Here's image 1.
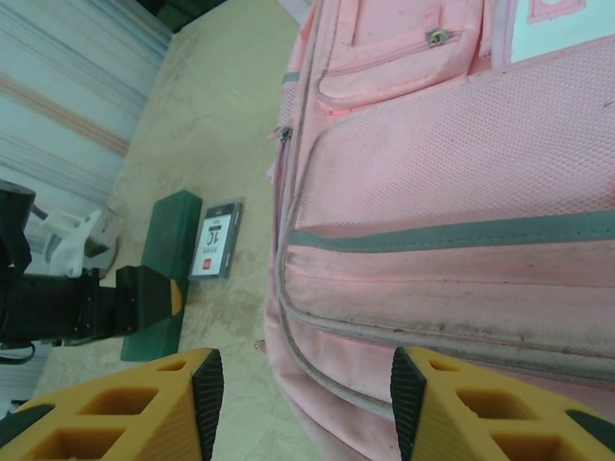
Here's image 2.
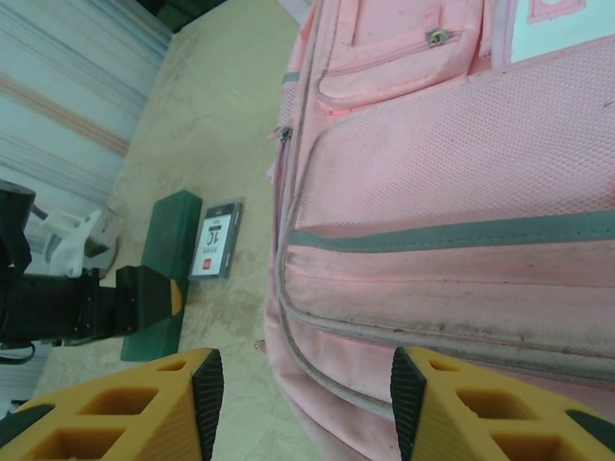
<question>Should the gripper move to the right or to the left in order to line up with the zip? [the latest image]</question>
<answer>right</answer>
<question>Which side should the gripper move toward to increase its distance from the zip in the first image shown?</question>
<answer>left</answer>
